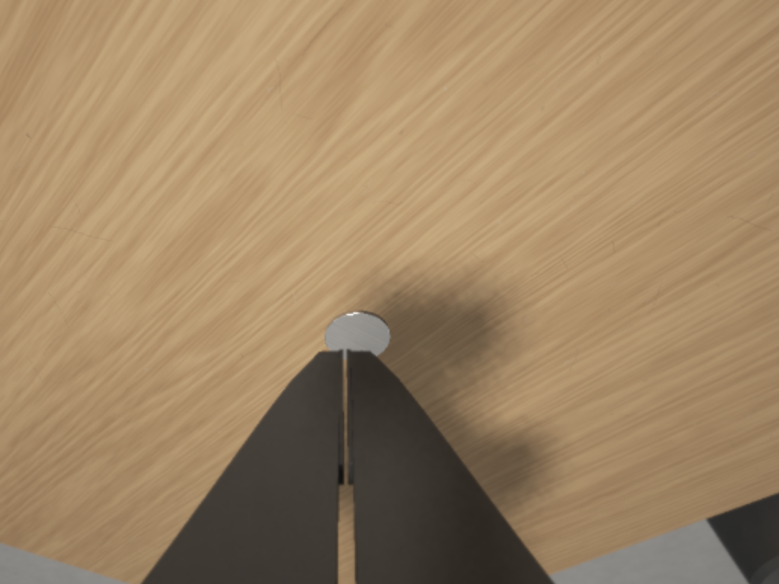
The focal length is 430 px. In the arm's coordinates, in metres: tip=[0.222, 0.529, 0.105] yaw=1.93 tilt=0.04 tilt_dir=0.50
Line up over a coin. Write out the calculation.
Coin: at (358, 332)
Going straight down, the gripper lands at: (343, 255)
Gap right in the picture ≈ 0.006 m
Gap up in the picture ≈ -0.033 m
Picture right, in the arm's axes = (cos(yaw), sin(yaw)) = (cos(1.93), sin(1.93)) = (-0.352, 0.936)
Picture up, in the arm's axes = (-sin(yaw), cos(yaw)) = (-0.936, -0.352)
Move = gap right · picture right + gap up · picture up = 0.006 · (-0.352, 0.936) + (-0.033) · (-0.936, -0.352) = (0.029, 0.017) m
New position = tip + move = (0.222, 0.529) + (0.029, 0.017) = (0.251, 0.546) m
Distance to move = √(0.029² + 0.017²) = 0.034 m
Lined up to begin with (within 0.02 m)? 0.034 ≥ 0.02, so no
